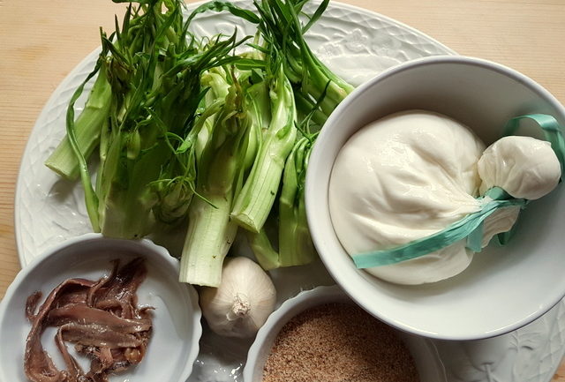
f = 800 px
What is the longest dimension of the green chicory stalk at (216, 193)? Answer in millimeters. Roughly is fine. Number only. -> 133
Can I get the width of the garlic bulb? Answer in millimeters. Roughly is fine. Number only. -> 51
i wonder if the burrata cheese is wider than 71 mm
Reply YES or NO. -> YES.
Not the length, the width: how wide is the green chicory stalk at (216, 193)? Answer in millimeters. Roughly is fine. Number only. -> 25
